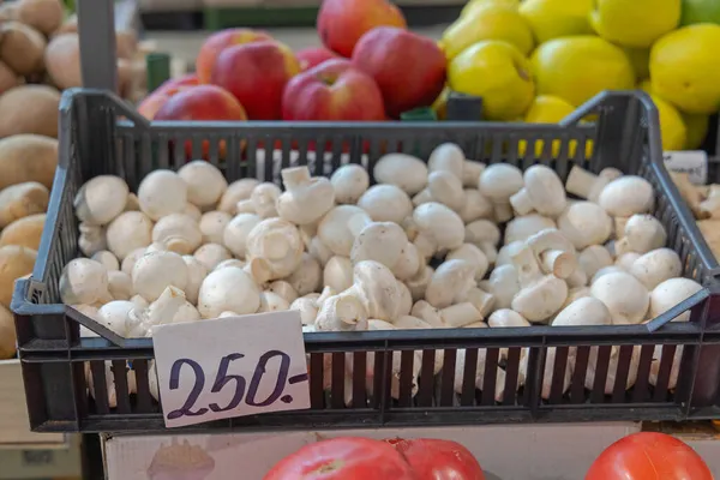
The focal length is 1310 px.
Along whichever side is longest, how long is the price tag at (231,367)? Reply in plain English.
That's around 0.098 metres.
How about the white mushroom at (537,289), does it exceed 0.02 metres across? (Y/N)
Y
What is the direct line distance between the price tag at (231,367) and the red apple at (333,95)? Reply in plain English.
0.460 metres
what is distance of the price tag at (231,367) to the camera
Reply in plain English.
Around 0.872 metres.
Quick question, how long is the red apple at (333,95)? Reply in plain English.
Maybe 0.096 metres.
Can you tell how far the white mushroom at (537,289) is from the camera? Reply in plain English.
It's roughly 0.997 metres from the lens.
